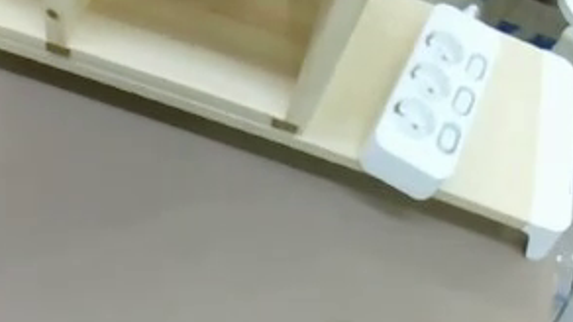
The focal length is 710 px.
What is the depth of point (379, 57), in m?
0.613
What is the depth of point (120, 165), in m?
0.575
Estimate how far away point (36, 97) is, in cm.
58.1
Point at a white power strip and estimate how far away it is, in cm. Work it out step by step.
Pixel: (413, 150)
Edge pixels: (397, 80), (474, 118)
Span in the image = sqrt((474 - 397)^2 + (118 - 80)^2) = 86 px
Actual span ≈ 7.0 cm
Distance = focal length * actual span / span in the image = 710 * 7.0 / 86 = 57.8 cm
